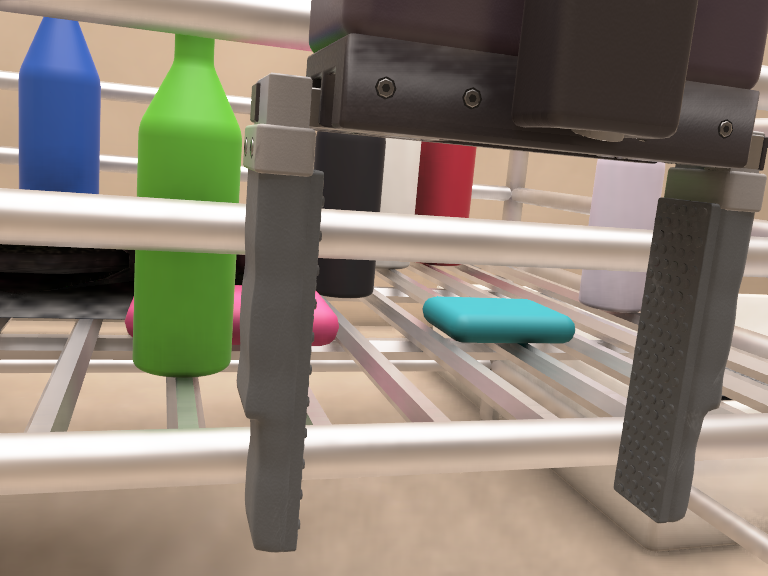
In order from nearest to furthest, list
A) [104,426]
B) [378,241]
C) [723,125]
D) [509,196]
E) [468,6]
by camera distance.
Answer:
[468,6] → [723,125] → [378,241] → [104,426] → [509,196]

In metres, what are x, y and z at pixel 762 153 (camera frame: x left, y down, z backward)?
(-0.107, -0.038, -0.205)

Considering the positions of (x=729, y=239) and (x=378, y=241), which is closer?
(x=729, y=239)

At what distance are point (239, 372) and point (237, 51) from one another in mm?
1280

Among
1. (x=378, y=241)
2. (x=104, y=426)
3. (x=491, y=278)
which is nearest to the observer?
(x=378, y=241)

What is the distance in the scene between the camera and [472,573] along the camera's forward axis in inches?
25.17

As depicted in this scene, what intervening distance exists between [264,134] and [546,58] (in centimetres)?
6.3

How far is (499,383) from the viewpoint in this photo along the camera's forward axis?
15.32 inches

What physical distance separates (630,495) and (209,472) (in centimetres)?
15.6

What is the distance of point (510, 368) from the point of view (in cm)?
97.7

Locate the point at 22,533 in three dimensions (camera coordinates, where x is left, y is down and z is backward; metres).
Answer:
(0.319, 0.217, -0.640)

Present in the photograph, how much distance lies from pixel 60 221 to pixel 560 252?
0.201 meters

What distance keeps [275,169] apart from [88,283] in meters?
0.365

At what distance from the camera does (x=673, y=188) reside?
224 millimetres

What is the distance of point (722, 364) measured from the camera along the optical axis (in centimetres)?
21.6

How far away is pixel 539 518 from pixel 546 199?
37.2 centimetres

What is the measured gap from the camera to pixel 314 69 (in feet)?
0.614

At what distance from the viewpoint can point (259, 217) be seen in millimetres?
168

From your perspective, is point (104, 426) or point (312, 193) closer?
point (312, 193)

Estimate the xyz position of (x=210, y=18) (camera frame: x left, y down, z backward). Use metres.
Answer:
(0.062, -0.096, -0.259)

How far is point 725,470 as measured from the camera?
2.314 ft

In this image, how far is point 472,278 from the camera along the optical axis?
81.5 centimetres

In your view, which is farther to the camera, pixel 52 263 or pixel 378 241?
pixel 52 263
